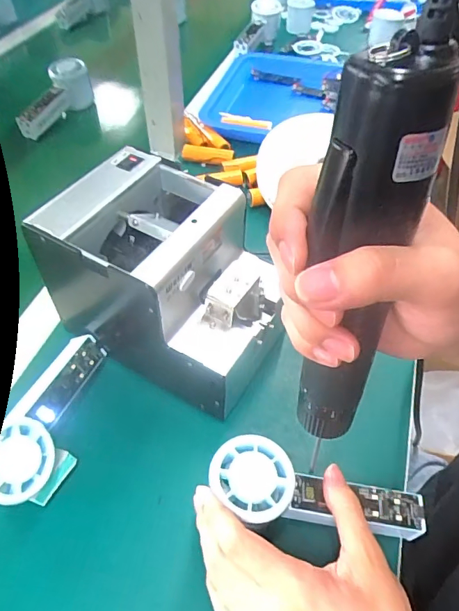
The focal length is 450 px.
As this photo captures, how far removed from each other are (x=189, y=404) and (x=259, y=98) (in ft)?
1.886

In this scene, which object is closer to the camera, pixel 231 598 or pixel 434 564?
pixel 231 598

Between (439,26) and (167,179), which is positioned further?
(167,179)

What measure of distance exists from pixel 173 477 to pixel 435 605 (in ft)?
0.712

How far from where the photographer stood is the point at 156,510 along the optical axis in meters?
0.355

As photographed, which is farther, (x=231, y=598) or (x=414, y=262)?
(x=231, y=598)

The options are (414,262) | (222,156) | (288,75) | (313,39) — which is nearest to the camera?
(414,262)

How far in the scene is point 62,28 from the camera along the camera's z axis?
0.950m

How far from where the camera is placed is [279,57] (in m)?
0.803

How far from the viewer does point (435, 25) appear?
0.457 feet

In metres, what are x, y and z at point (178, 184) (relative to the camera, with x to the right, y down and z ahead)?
(-0.044, -0.105, 0.390)

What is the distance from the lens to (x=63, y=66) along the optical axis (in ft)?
2.296

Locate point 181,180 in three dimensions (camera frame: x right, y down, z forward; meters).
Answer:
(-0.041, -0.107, 0.384)

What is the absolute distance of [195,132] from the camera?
0.660 m

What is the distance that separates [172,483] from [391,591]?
17.7 cm

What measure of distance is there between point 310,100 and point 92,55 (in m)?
0.596

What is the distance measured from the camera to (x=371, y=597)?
0.850 feet

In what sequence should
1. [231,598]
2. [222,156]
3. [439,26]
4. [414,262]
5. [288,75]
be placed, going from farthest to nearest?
1. [288,75]
2. [222,156]
3. [231,598]
4. [414,262]
5. [439,26]

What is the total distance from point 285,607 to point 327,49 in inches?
36.76

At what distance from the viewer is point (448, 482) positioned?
1.240 feet

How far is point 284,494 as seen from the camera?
11.93 inches

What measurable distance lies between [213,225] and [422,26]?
21.7 cm

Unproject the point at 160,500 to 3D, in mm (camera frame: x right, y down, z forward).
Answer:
(-55, 156, 360)
